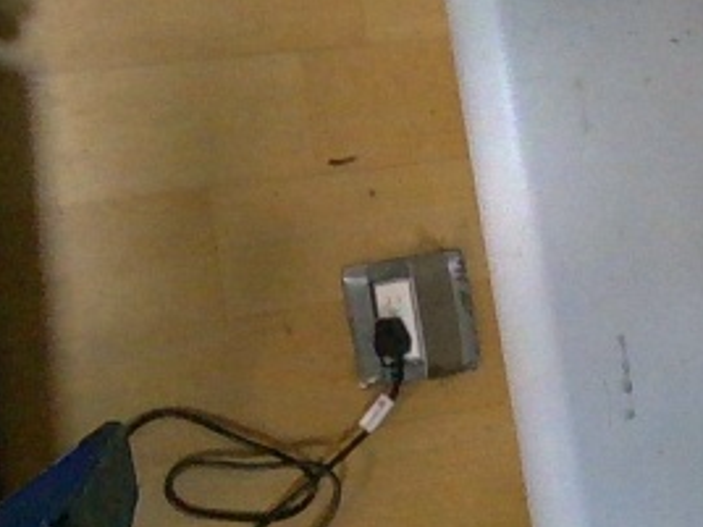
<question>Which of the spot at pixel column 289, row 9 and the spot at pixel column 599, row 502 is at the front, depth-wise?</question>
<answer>the spot at pixel column 599, row 502</answer>
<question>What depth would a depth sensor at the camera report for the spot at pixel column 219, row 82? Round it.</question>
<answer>around 102 centimetres</answer>
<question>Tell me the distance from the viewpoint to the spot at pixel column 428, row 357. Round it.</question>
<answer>around 100 centimetres</answer>
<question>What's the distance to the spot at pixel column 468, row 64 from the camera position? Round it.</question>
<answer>around 26 centimetres</answer>
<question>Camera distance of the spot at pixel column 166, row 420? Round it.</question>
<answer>around 100 centimetres</answer>
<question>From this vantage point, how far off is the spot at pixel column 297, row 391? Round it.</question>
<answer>around 101 centimetres</answer>
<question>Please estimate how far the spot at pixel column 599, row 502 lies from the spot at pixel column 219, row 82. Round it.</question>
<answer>around 82 centimetres</answer>
